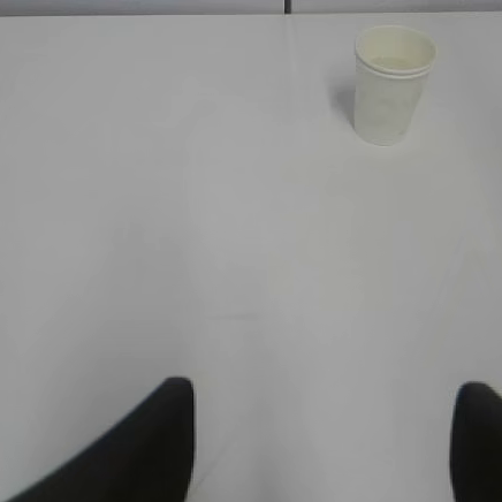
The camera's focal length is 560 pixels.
If a curtain were drawn across the photo starting from the left edge, would the paper cup at (394, 54) be hidden before the centre is?

no

To lose sight of the paper cup at (394, 54) as quickly as possible by panning, which way should the camera go, left or right?

left

